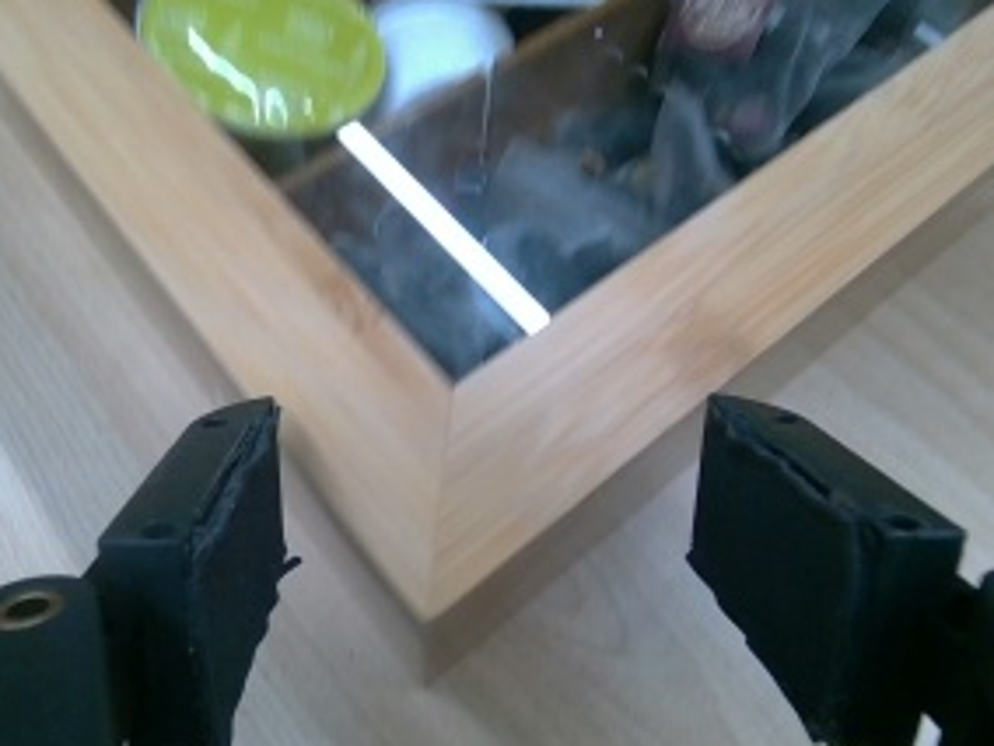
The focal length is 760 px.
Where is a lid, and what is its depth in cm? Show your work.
Pixel: (264, 40)
Opposite edges: (159, 57), (383, 57)
Apparent span = 383 - 159 = 224 px
True span ≈ 4.8 cm
Distance = focal length * true span / apparent span = 760 * 4.8 / 224 = 16.3 cm
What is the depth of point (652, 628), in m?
0.177
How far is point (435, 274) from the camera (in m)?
0.145
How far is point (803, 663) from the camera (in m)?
0.078
